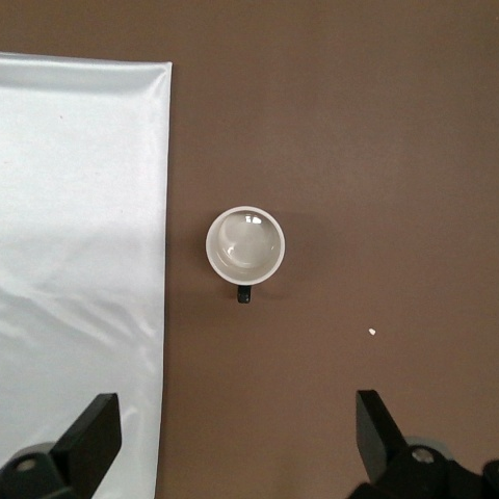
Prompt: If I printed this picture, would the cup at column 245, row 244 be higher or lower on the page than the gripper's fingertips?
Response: The cup at column 245, row 244 is higher in the picture.

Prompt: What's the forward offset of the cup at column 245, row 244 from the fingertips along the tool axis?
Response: I'd say 40.5 cm.

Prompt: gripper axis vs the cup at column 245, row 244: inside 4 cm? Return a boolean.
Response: true

